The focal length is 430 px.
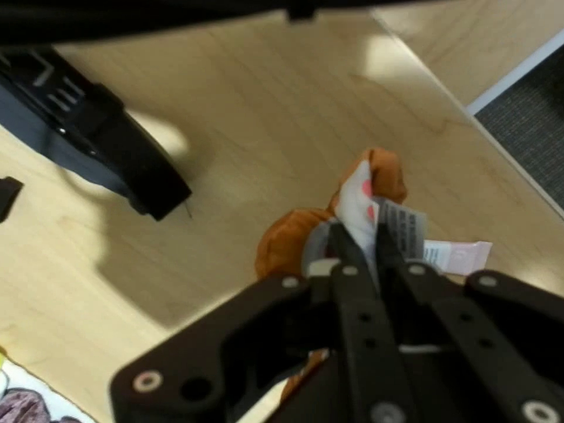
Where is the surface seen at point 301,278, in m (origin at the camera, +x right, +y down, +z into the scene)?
(0.006, 0.020, 0.125)

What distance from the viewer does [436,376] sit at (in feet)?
0.291

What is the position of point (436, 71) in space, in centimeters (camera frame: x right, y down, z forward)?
(10.2, -9.2, 28.3)

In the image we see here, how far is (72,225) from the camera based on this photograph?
0.295m

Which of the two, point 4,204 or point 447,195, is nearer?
point 447,195

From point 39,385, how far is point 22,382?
17 mm

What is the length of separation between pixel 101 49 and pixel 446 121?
0.192m

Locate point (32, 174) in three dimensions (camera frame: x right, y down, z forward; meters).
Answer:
(-0.163, -0.024, 0.283)

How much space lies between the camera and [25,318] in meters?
0.341

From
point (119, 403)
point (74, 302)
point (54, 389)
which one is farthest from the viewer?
point (54, 389)

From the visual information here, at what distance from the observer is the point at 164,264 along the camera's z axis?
0.296 metres

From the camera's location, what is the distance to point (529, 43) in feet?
0.877

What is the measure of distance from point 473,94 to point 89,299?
0.307 metres

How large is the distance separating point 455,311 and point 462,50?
0.229 meters

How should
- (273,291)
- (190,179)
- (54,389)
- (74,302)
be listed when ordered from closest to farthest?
(273,291)
(190,179)
(74,302)
(54,389)

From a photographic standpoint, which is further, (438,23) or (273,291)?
(438,23)

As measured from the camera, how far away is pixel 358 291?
11.6 cm

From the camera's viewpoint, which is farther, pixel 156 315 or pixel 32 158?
pixel 156 315

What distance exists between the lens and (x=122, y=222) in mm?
287

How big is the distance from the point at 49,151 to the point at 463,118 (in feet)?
0.762

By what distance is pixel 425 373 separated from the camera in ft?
0.293

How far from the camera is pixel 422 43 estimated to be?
0.277m

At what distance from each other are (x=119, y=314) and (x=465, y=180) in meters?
0.256
